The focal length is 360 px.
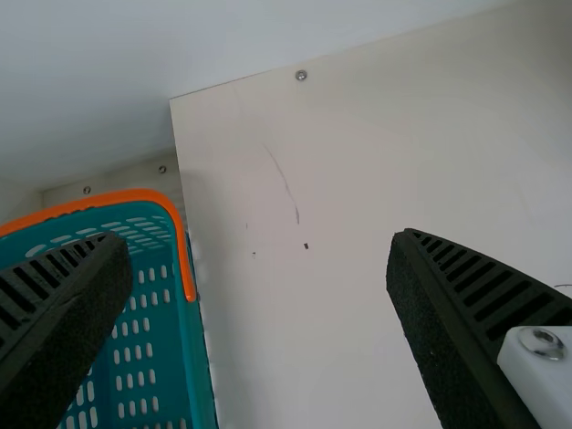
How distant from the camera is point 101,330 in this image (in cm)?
9.6

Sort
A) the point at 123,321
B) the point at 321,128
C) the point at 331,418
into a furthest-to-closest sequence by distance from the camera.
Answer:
the point at 123,321, the point at 321,128, the point at 331,418

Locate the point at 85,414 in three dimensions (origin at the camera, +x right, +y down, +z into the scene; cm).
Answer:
(-28.1, 28.0, 49.5)

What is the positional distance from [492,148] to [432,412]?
27.5 cm

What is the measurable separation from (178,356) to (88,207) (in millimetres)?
254

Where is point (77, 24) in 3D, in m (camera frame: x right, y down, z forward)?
(-0.191, -0.174, 0.319)

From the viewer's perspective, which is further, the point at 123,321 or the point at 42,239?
the point at 123,321

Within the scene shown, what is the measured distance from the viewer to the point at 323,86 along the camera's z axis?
1.392 feet

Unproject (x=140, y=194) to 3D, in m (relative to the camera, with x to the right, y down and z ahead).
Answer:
(-0.155, -0.021, 0.379)

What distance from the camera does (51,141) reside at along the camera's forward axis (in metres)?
0.478

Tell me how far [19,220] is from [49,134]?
13.1 cm

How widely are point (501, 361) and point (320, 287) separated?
0.313 m

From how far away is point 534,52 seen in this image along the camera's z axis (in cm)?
39.8

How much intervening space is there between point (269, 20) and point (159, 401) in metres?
0.515

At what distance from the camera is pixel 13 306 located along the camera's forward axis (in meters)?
0.078

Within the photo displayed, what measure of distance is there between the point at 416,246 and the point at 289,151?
12.65 inches

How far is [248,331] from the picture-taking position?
14.80 inches

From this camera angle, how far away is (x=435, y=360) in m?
0.083

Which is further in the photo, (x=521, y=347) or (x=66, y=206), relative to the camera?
(x=66, y=206)

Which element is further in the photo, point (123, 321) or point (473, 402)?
point (123, 321)

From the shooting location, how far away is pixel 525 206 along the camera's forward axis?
364 millimetres

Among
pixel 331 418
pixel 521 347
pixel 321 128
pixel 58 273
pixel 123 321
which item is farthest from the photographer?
pixel 123 321

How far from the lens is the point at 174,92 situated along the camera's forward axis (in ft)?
1.440
